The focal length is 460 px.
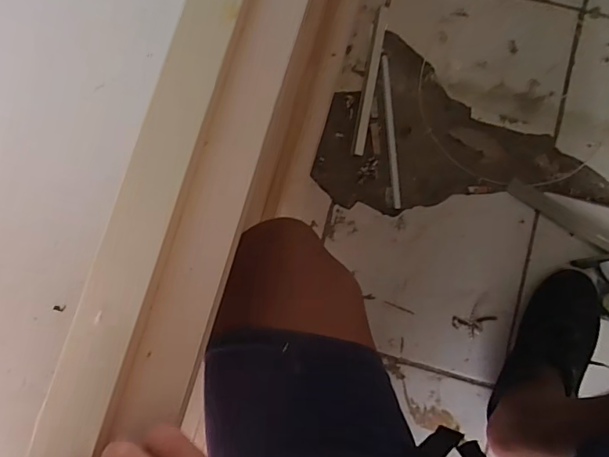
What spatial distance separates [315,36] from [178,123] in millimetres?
439

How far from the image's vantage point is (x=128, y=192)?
1.017 ft

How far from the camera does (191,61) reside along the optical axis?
0.324 meters

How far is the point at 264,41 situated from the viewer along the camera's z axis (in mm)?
341

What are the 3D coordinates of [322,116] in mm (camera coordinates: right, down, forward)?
(27, -171, 711)

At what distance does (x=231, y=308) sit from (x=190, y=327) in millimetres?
153

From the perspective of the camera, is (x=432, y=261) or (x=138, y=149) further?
(x=432, y=261)

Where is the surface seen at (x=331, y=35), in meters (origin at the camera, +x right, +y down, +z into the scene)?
(0.041, -0.294, 0.709)

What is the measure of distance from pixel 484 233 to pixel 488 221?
20 mm

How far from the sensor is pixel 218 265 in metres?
0.321

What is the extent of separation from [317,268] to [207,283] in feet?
0.616

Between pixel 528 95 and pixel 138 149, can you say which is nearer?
pixel 138 149

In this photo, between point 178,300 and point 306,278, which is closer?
point 178,300

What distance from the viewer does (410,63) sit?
0.750 m

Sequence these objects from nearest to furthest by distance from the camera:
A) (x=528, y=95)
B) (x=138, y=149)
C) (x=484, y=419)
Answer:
(x=138, y=149) < (x=484, y=419) < (x=528, y=95)

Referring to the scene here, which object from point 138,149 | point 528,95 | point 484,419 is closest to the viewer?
point 138,149

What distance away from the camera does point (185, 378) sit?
311mm

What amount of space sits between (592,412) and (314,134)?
0.489 meters

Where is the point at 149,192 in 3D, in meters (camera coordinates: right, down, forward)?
(-0.103, -0.024, 0.310)

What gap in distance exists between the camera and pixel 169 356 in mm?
314

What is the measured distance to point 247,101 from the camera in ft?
1.101

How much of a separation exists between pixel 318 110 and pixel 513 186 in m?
0.321

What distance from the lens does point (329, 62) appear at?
0.717 meters
